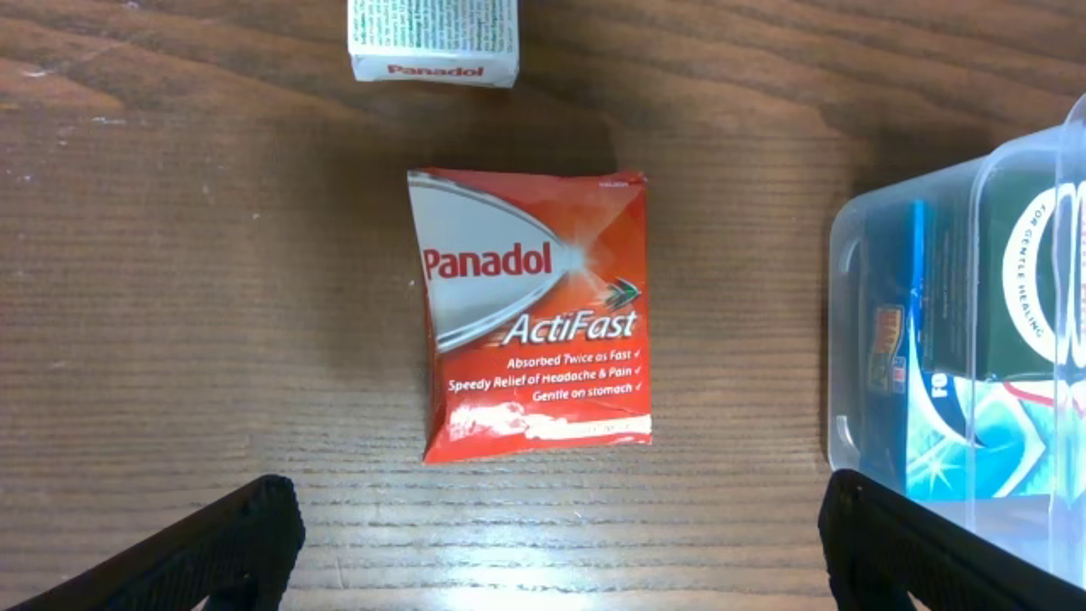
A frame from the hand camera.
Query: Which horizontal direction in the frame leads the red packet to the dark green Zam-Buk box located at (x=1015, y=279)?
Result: right
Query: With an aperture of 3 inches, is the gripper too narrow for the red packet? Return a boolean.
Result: false
